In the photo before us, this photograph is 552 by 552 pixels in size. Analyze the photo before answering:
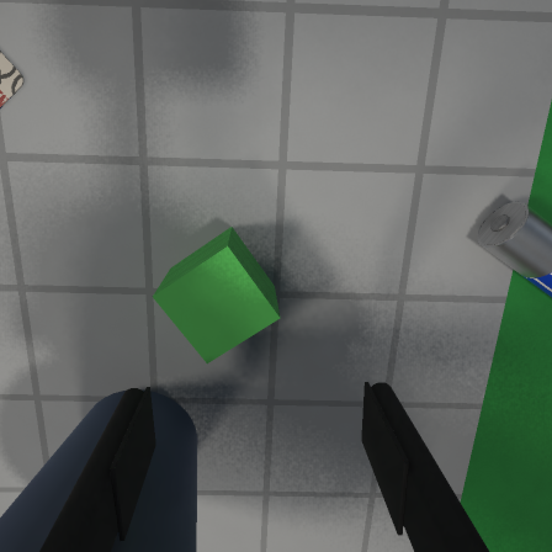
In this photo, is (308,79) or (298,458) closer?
(308,79)

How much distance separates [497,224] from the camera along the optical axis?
150 mm

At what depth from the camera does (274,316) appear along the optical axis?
134 millimetres

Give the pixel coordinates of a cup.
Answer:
(154,524)

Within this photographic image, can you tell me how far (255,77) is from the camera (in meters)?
0.136

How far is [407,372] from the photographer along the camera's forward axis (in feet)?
0.599

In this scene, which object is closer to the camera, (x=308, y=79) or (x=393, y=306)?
(x=308, y=79)

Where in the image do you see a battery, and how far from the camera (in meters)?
(543, 258), 0.145 meters

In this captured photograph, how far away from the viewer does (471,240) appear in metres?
0.163

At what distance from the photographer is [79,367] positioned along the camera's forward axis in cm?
17.1

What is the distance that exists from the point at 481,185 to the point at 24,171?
0.181 m

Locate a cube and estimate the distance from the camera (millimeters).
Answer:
(218,296), 130 millimeters

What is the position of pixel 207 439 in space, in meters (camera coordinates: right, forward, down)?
(-0.034, 0.188, 0.079)

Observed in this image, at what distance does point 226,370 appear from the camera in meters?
0.176

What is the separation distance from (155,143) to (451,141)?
11.4 centimetres

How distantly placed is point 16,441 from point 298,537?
152 mm

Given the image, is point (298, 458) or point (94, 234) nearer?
point (94, 234)

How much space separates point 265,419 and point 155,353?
6.1 cm

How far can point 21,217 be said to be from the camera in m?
0.147

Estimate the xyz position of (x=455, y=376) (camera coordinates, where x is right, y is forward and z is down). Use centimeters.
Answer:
(8.2, 18.5, 4.6)
